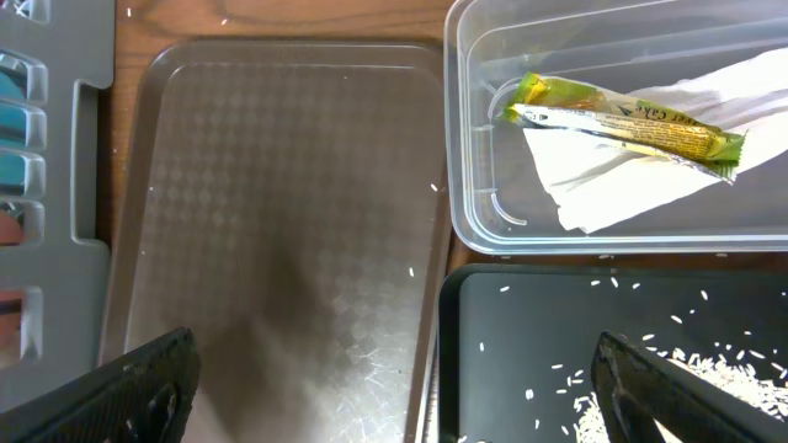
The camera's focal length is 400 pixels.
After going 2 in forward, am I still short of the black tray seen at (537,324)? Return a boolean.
True
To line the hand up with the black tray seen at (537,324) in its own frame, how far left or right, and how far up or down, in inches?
It's 4.0 in to the right and 4.3 in down in the gripper's frame.
